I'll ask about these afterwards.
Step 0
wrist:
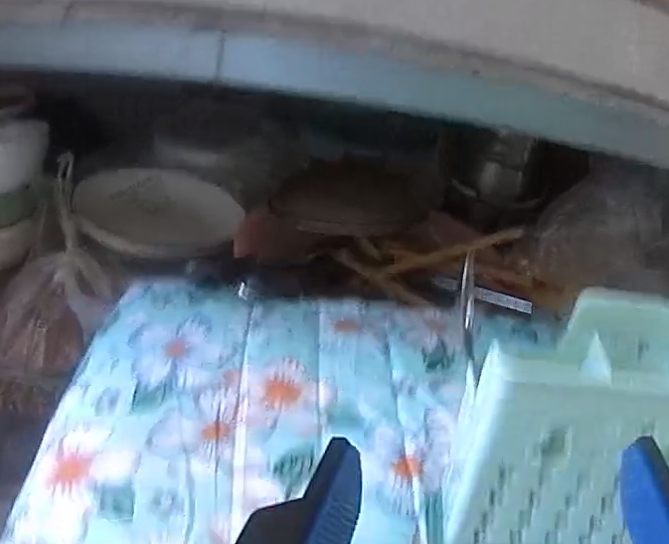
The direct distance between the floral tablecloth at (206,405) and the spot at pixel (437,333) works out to 18.7 centimetres.
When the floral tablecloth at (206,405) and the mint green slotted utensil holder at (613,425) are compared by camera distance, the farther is the floral tablecloth.
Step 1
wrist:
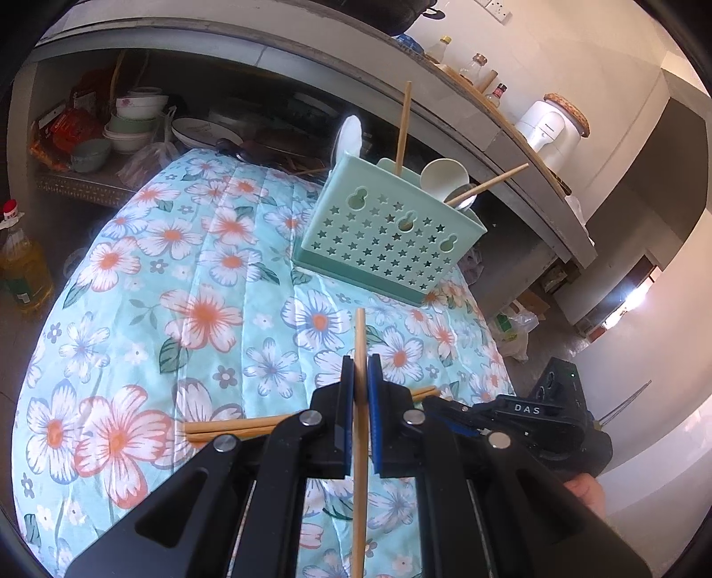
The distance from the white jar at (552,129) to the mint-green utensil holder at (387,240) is 81.4 centimetres.
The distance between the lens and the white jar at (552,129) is 57.9 centimetres.
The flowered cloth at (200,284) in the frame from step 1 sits 21.1 centimetres from the camera.
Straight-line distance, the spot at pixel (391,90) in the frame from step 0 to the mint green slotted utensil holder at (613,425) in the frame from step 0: 23.5 centimetres.
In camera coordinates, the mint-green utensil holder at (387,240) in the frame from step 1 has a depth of 29.6 centimetres.
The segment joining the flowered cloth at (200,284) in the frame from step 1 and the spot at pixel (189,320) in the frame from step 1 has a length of 3.9 centimetres.
